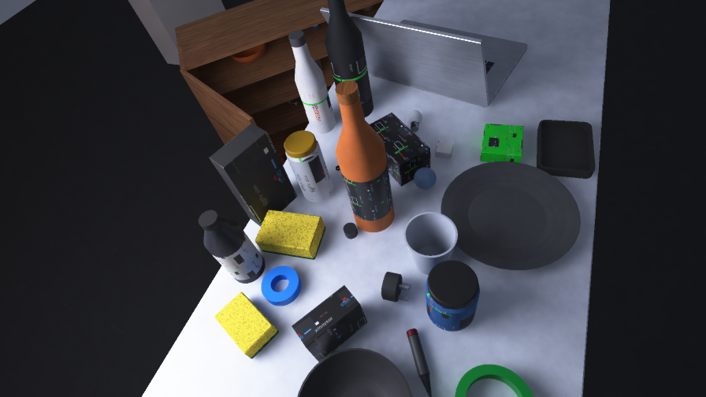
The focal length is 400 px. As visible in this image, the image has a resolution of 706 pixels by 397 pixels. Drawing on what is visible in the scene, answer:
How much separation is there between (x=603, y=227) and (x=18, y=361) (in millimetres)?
2385

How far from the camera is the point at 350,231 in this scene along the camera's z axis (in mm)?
721

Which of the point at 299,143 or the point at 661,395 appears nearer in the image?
the point at 299,143

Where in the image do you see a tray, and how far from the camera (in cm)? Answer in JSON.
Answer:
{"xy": [566, 149], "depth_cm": 76.9}

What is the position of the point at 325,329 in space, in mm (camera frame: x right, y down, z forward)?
(-38, 184, 558)

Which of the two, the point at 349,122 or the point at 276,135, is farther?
the point at 276,135

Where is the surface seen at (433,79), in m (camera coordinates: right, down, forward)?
(0.178, -0.261, 0.873)

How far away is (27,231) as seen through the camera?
203.6 centimetres

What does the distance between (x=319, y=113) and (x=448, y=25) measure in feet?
1.62

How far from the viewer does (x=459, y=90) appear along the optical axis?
863mm

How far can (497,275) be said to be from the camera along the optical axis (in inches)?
25.46

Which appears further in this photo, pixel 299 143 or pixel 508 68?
pixel 508 68

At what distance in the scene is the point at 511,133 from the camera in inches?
30.85

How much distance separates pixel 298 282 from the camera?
0.68m

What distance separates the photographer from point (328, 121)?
35.19 inches

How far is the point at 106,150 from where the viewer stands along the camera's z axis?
2.32m

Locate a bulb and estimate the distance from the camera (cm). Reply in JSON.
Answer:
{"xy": [414, 120], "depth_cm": 85.4}

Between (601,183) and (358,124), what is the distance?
1.50m

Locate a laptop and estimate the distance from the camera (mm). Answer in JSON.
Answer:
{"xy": [437, 57], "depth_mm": 782}

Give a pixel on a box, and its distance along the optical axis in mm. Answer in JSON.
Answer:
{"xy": [402, 148], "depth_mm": 760}

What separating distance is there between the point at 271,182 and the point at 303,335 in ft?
0.97
